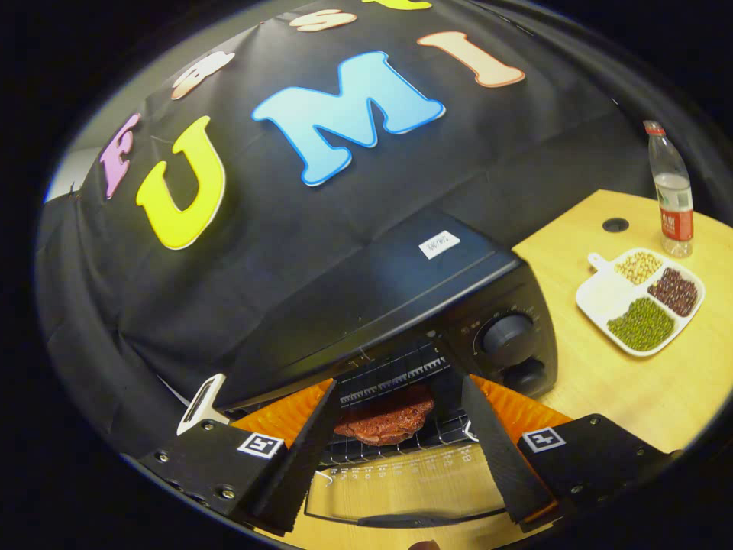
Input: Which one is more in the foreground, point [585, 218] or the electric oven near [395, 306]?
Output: The electric oven near [395, 306] is closer.
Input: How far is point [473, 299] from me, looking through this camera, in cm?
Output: About 12.3cm.
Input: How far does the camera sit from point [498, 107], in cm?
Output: Looks like 34.4cm.
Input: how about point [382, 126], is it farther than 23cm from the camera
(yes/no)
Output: Yes.
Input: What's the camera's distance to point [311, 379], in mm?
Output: Roughly 152mm from the viewpoint.
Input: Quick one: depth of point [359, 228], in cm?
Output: Depth: 48.1cm.
